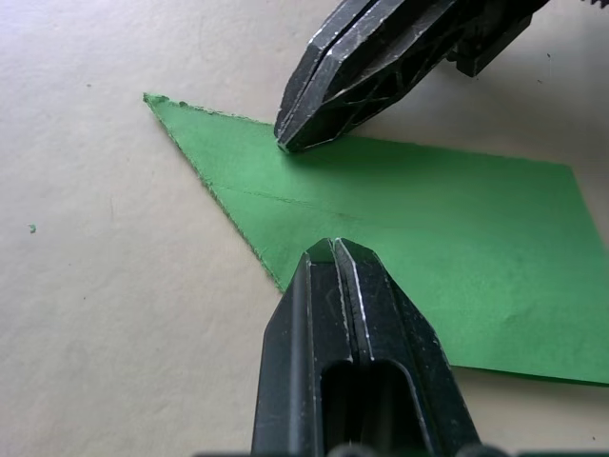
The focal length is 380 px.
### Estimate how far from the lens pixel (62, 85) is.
0.123 metres.

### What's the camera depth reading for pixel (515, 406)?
0.094 metres.

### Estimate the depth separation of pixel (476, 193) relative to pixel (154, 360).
0.034 metres.

